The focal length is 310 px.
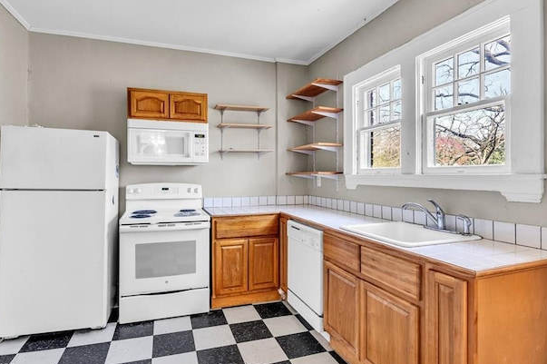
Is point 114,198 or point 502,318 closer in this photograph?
point 502,318

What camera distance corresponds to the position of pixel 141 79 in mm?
3148

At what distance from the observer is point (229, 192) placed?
347cm

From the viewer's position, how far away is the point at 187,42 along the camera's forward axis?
315 cm

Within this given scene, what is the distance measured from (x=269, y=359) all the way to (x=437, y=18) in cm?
252

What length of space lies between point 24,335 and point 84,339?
18.3 inches

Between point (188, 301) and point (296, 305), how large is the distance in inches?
36.8

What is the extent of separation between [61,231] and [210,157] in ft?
5.15

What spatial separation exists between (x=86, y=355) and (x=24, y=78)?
8.01 feet

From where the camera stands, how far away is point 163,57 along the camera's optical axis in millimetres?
3218

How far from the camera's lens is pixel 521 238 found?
1.58m

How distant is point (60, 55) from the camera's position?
9.51ft

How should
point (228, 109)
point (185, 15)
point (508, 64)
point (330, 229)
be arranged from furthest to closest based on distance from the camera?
point (228, 109) > point (185, 15) > point (330, 229) > point (508, 64)

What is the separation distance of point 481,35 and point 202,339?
2.71 m

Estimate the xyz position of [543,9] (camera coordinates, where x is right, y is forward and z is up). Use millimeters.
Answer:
(1290, 1483, 824)

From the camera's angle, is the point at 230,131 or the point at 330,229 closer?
the point at 330,229

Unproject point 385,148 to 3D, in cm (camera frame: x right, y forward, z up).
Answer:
(95, 260, 28)

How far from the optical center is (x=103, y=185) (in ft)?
7.79

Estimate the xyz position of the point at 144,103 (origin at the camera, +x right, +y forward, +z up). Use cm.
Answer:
(-123, 287, 74)

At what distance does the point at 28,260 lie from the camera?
2237 mm

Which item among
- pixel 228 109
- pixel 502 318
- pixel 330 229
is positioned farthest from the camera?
pixel 228 109

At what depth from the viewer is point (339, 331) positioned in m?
2.03

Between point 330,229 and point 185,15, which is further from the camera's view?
point 185,15
